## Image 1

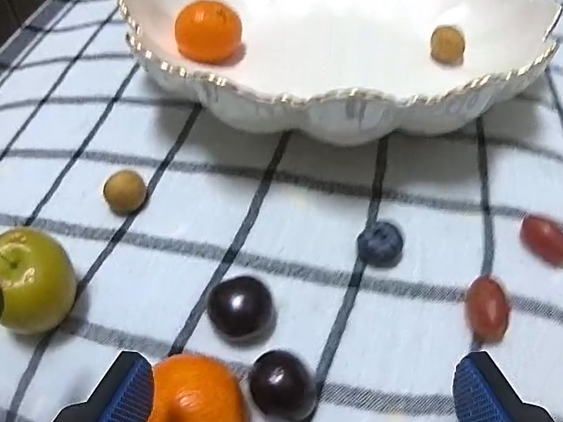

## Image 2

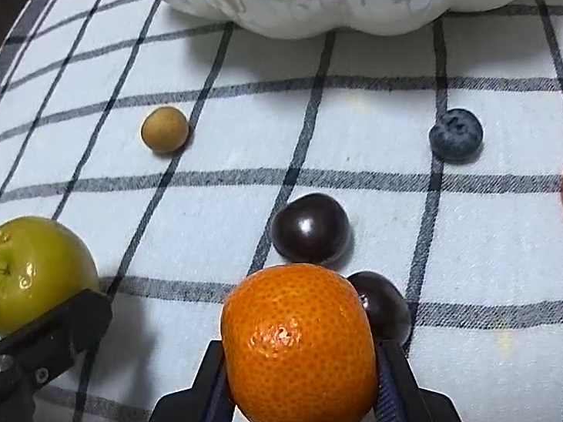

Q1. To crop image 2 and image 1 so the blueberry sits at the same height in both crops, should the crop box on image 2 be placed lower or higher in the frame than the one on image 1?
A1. higher

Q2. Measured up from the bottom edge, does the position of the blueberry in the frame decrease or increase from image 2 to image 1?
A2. decrease

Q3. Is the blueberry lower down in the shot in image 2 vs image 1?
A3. no

